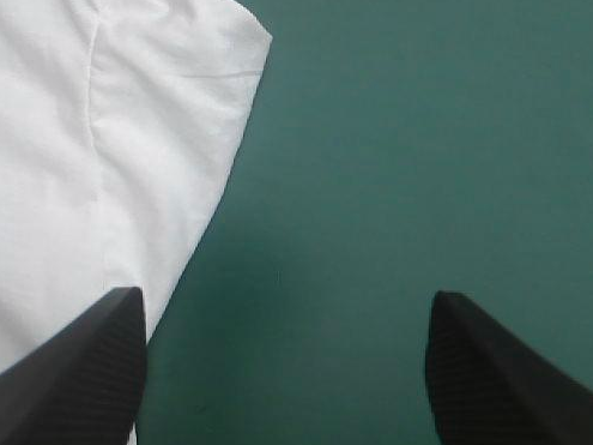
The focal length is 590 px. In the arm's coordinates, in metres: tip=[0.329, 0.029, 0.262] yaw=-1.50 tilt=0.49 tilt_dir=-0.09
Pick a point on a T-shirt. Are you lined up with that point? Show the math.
T-shirt: pixel (32, 145)
Where the gripper would land: (251, 283)
Error right in the image ≈ -0.104 m
Error up in the image ≈ 0.063 m
Image right, in the arm's axes = (cos(yaw), sin(yaw)) = (cos(-1.50), sin(-1.50)) = (0.071, -0.997)
Image up, in the arm's axes = (-sin(yaw), cos(yaw)) = (0.997, 0.071)
Move = error right × image right + error up × image up = -0.104 × (0.071, -0.997) + 0.063 × (0.997, 0.071) = (0.055, 0.108) m
Target = tip + move = (0.329, 0.029) + (0.055, 0.108) = (0.384, 0.137) m
Length of the move = √(0.055² + 0.108²) = 0.121 m
Lined up (within 0.02 m)? 0.121 ≥ 0.02, so no
